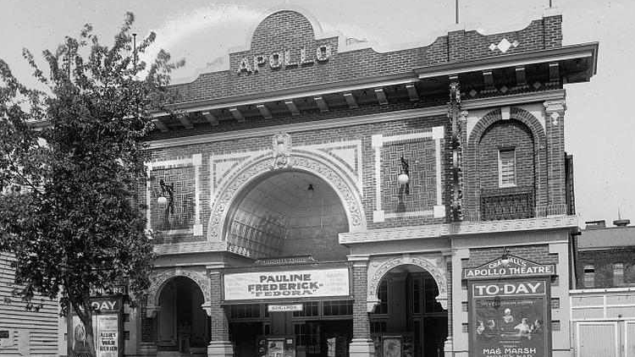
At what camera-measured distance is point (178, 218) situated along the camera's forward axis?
26.8 metres

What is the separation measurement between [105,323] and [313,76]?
33.5ft

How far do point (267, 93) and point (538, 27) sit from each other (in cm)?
780

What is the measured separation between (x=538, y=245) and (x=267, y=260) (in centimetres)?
867

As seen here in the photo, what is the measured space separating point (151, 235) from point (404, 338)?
29.7 feet

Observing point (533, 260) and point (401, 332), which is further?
point (401, 332)

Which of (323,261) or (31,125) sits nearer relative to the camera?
(31,125)

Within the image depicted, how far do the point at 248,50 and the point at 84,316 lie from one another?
9429 mm

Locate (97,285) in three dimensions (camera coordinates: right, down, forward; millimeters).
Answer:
(-5382, 2624, 21274)

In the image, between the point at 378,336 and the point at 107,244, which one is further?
the point at 378,336

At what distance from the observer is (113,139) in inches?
847

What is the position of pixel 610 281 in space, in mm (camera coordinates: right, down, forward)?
(20343, 7153, 60181)

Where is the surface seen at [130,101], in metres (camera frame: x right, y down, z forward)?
(-4.59, -1.91, 21.44)

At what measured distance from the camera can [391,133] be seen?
24465 millimetres

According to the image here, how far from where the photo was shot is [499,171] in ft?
75.8

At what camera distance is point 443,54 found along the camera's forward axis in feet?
78.7

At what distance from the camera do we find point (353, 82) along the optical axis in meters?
24.2

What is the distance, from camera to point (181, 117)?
86.7ft

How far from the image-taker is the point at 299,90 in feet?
82.0

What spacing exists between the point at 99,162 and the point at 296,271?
700 centimetres

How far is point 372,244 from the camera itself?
80.0 ft
